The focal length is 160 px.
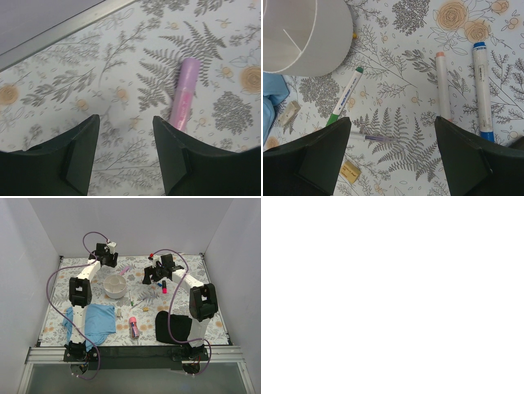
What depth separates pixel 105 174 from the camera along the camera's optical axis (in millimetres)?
222

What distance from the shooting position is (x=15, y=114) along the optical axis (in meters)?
0.22

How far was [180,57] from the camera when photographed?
22.9 cm

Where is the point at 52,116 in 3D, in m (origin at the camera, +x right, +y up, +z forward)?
(-0.104, -0.024, 0.223)

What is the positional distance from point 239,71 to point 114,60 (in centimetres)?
18.1

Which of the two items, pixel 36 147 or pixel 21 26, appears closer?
pixel 36 147

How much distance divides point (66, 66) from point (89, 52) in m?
0.04

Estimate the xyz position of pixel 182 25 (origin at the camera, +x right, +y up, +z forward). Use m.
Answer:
(0.080, 0.106, 0.230)

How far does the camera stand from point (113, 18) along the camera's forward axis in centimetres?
22.9

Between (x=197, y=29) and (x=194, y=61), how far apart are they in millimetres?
55

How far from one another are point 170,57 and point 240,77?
107 mm

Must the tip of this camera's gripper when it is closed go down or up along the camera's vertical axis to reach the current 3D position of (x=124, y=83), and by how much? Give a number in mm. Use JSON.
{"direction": "up", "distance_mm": 40}

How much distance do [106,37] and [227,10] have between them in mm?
181

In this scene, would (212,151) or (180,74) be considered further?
(180,74)

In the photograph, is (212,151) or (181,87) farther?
(181,87)

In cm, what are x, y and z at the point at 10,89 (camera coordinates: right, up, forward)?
(-16.4, 1.4, 22.3)

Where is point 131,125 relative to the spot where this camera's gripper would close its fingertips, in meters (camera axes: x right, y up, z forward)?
(0.007, -0.019, 0.075)

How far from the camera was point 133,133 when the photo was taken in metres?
0.23

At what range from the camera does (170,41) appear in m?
0.23

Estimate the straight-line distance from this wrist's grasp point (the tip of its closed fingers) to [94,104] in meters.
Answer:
0.09

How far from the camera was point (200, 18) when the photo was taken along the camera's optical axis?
23.0 centimetres

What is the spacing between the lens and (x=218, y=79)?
0.23 metres

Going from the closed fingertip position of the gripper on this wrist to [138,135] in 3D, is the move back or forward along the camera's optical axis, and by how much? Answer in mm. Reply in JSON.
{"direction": "forward", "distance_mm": 75}

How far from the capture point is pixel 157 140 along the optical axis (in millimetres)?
133

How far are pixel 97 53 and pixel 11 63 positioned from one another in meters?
0.12
